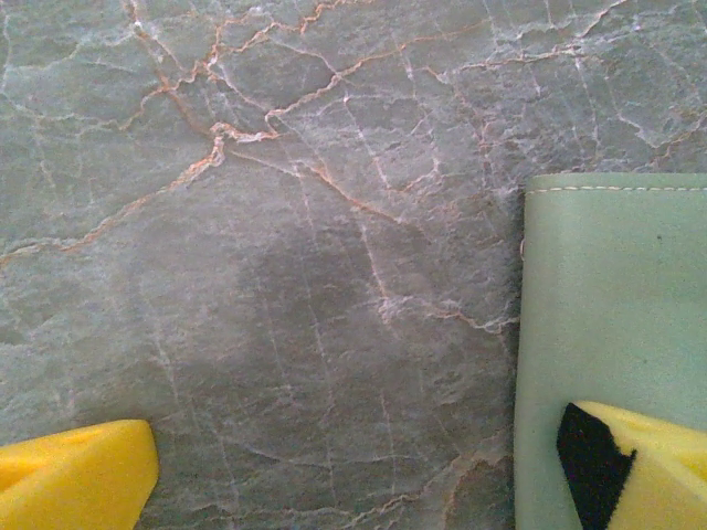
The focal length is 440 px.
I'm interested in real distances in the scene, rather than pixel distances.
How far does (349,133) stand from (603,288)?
0.064 m

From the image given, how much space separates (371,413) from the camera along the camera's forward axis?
9.9 cm

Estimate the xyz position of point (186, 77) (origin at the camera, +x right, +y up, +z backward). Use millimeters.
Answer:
(-36, 42, -96)

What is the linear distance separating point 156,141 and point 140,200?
0.044 feet

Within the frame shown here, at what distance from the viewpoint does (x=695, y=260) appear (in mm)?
90

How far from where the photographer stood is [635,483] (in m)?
0.069

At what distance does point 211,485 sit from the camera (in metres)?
0.095

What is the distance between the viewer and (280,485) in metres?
0.097

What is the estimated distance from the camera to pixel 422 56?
10.1 centimetres

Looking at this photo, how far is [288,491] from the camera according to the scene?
0.097 m

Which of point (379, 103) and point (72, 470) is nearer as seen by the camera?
point (72, 470)

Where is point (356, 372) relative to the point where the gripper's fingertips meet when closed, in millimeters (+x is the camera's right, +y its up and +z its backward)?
(1, 10, -5)

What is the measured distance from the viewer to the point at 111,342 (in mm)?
93

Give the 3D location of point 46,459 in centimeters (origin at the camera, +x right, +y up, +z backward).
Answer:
(-5.0, -3.2, -7.1)

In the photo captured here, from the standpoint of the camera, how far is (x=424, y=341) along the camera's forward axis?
3.96 inches

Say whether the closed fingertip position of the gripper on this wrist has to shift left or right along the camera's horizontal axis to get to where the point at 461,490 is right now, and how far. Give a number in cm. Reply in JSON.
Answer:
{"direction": "right", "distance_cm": 2.5}

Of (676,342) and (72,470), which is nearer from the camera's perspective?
(72,470)

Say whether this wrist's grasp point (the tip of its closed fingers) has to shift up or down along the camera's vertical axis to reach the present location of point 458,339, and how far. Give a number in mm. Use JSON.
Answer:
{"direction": "up", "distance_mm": 18}

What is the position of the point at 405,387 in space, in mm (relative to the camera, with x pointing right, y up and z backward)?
(13, -28, -100)

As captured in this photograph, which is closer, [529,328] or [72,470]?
[72,470]

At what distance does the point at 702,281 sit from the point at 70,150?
13.7cm

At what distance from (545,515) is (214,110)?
116mm

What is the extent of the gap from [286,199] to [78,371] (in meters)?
0.058

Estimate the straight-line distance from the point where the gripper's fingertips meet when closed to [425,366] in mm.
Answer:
22

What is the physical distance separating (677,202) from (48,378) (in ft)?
0.451
